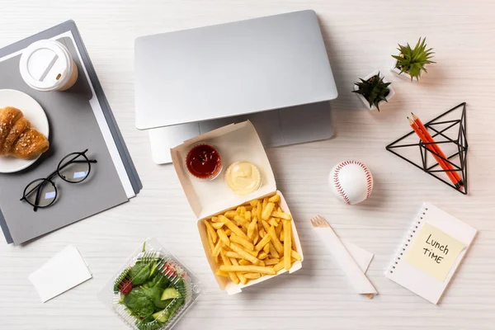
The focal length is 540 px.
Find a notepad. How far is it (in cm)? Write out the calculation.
Pixel: (431, 252)
Endpoints: (410, 289), (451, 215)
Size in the image = √((451 - 410)² + (289 - 215)²) = 85 px
Actual size ≈ 13.8 cm
Depth = focal length · actual size / size in the image = 540 · 13.8 / 85 = 87.7 cm
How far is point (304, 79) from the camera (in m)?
0.796
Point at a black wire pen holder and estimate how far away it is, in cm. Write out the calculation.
Pixel: (442, 143)
Endpoints: (431, 120), (464, 194)
Size in the image = √((464 - 431)² + (194 - 120)²) = 81 px
Actual size ≈ 13.3 cm
Depth = focal length · actual size / size in the image = 540 · 13.3 / 81 = 88.7 cm
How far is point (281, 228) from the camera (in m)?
0.873
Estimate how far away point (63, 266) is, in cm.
89.2
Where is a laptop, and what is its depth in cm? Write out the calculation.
Pixel: (235, 81)
Endpoints: (136, 91), (331, 73)
Size in the image = √((331 - 136)² + (91 - 73)²) = 196 px
Actual size ≈ 29.1 cm
Depth = focal length · actual size / size in the image = 540 · 29.1 / 196 = 80.2 cm
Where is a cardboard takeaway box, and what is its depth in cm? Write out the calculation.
Pixel: (222, 195)
Endpoints: (217, 129), (250, 285)
Size in the image = √((250 - 217)² + (285 - 129)²) = 159 px
Actual size ≈ 26.5 cm
Depth = focal length · actual size / size in the image = 540 · 26.5 / 159 = 90.0 cm
